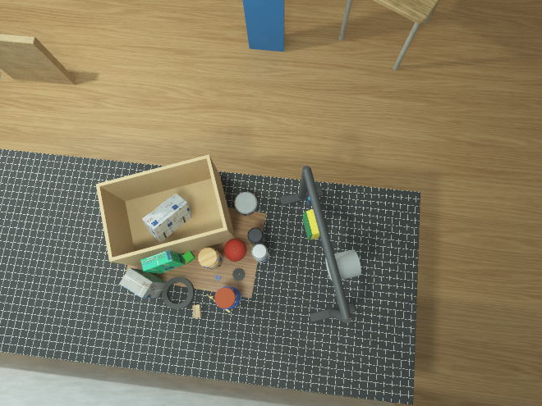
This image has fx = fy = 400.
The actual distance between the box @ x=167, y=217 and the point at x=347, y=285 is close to 2 feet.
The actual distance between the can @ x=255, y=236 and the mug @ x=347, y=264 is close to 1 foot.
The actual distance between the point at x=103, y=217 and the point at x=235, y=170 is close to 4 feet.
